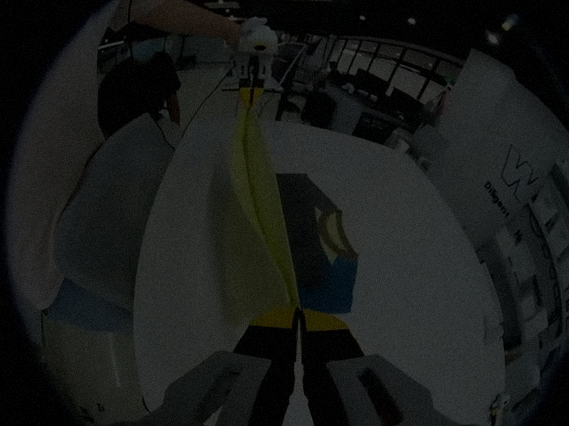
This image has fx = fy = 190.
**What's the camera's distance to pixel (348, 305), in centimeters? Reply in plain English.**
30.7 cm, roughly.

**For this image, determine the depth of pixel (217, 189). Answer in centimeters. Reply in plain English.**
40.1 cm, roughly.

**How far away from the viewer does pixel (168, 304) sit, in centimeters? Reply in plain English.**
Somewhere near 23.0 cm.

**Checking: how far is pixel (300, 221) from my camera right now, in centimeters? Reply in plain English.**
Close to 40.2 cm.

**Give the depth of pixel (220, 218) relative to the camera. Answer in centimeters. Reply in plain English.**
Maybe 35.8 cm.

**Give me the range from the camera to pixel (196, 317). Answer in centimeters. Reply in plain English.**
It's about 23.4 cm away.

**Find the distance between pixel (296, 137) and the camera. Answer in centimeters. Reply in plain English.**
Looks like 66.0 cm.

